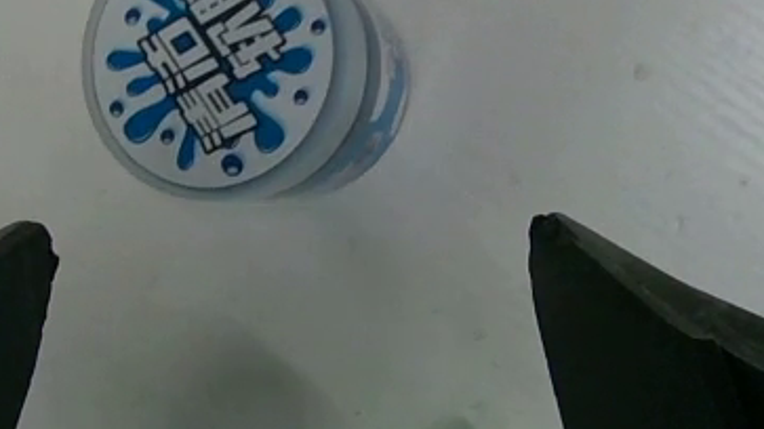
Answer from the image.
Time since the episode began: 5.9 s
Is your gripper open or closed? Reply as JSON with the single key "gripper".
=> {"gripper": "open"}
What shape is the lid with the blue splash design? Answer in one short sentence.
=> The lid is round.
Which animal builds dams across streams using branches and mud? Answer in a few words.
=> The beaver
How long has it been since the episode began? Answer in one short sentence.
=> It has been 5.9 s since the episode began.
Looking at this frame, how far are the fingertips from the tub at (240, 59), in millimetres? Reply in plain English.
=> 48 millimetres in a straight line.
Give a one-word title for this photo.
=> Container
